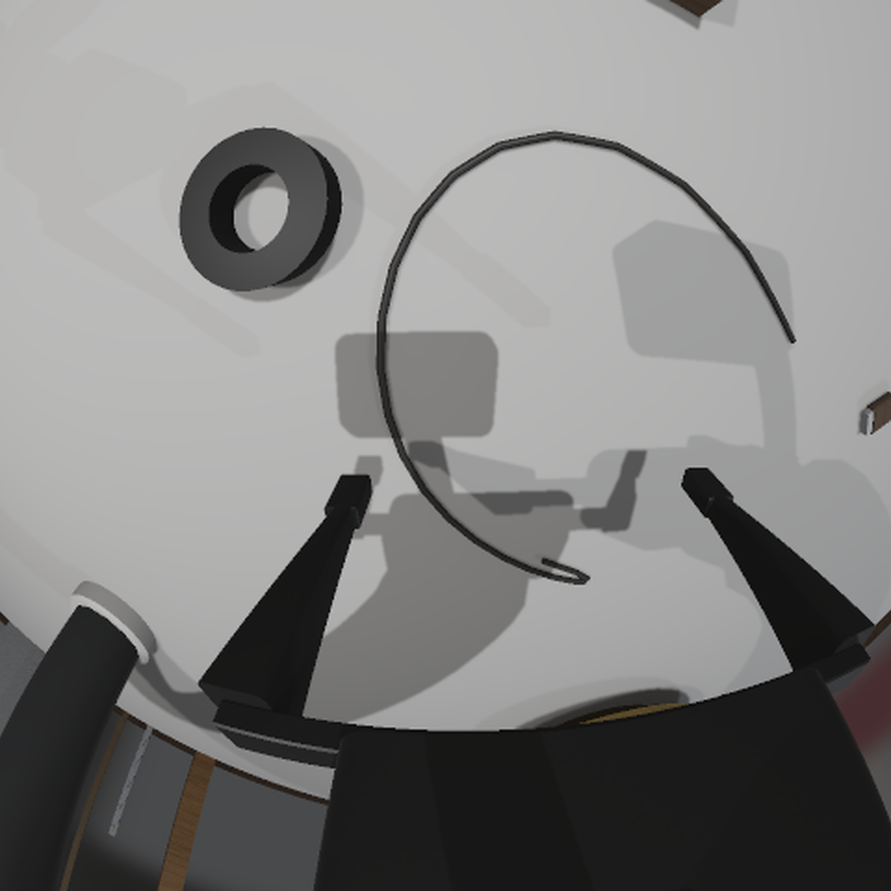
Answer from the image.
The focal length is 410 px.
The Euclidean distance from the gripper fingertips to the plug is 24cm.
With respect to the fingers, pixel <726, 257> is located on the right.
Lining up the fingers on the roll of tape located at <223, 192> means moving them 11cm left and 10cm up.
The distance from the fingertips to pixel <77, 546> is 33cm.
